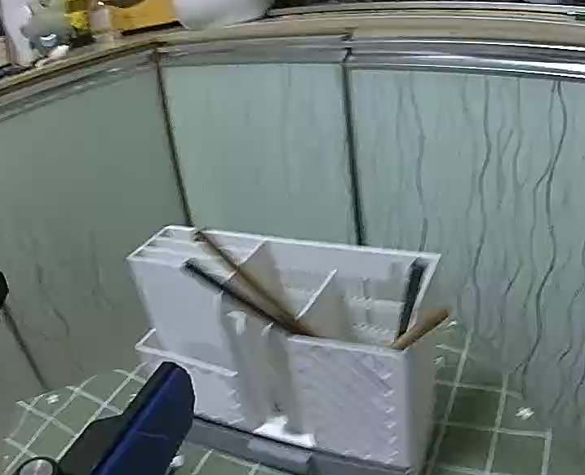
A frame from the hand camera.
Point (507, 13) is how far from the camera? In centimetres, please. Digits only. 50.9
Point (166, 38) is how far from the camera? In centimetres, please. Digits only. 88.6
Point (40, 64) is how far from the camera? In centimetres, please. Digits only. 82.2
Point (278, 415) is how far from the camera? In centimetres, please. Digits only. 38.4
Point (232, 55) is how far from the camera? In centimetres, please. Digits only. 78.2
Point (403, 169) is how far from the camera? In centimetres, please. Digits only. 65.7
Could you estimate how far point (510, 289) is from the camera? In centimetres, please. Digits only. 62.0
